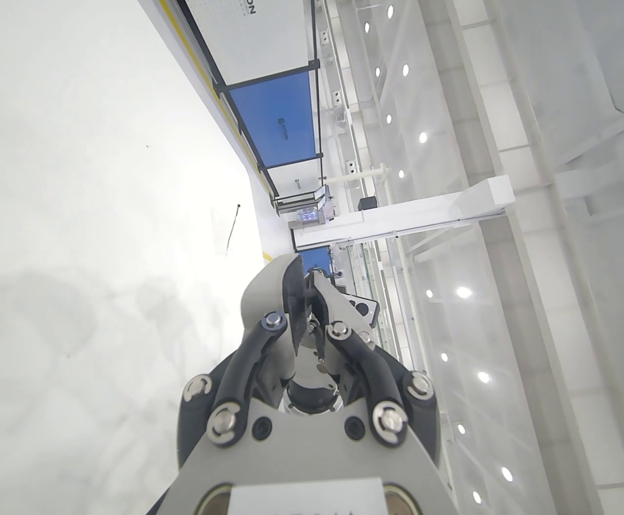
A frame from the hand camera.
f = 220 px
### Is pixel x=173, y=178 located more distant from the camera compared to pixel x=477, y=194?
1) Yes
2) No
2

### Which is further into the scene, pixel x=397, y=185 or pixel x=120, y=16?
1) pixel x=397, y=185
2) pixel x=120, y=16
1

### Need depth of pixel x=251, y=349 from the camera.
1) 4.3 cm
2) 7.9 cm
2

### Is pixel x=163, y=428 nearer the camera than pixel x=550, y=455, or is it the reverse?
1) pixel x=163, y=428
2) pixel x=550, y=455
1

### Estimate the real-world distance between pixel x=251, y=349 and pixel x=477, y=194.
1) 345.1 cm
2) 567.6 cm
1

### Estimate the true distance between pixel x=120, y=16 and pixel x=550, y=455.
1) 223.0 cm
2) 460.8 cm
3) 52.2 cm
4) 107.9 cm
2

